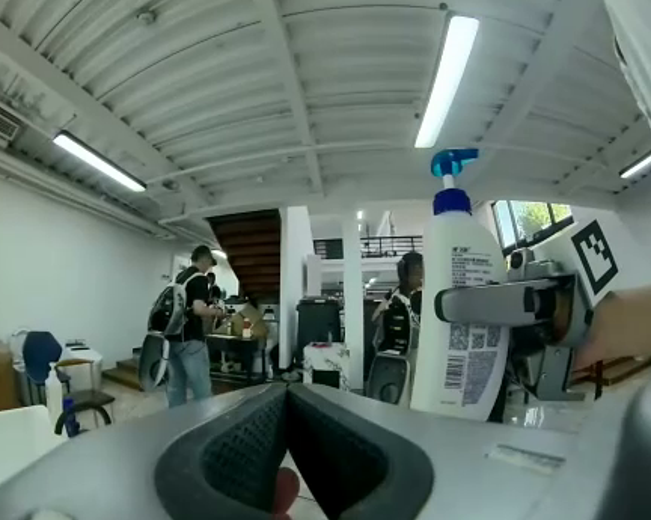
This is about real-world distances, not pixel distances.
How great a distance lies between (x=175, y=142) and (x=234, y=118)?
743mm

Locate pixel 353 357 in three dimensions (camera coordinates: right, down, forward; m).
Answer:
(0.325, 1.069, 2.386)

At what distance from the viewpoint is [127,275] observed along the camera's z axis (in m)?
3.010

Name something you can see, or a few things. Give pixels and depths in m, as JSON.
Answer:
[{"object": "bottle", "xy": [461, 377], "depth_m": 0.147}]

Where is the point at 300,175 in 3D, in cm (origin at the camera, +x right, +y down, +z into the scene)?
(-30.3, -109.7, 284.9)

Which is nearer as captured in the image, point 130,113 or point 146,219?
point 130,113

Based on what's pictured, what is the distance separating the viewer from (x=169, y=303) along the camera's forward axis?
150.2 centimetres

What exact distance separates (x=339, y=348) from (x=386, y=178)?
218.6cm

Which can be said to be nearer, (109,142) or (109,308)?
(109,142)

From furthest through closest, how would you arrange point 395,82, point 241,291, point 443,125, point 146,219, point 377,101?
point 241,291 > point 146,219 > point 443,125 > point 377,101 > point 395,82

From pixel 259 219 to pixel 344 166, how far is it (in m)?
1.633

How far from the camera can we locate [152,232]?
136.49 inches

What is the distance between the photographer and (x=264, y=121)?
1895 mm

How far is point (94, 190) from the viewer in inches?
88.78

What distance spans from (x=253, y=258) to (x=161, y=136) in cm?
267.2

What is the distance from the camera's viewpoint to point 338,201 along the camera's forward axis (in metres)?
2.896

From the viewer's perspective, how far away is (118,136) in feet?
4.712

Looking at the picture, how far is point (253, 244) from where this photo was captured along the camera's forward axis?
3.944m
